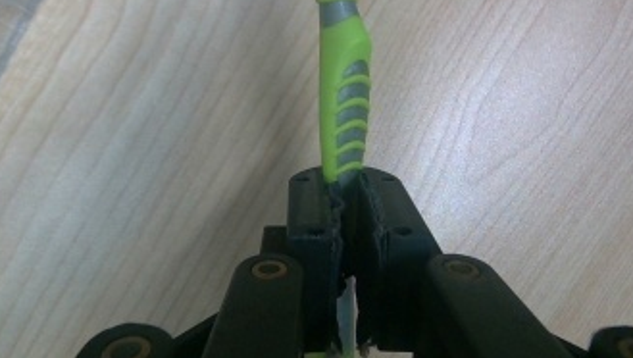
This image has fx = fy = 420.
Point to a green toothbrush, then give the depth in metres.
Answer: (347, 104), 0.090 m
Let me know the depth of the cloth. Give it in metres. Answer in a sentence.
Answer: I can't see the cloth here.
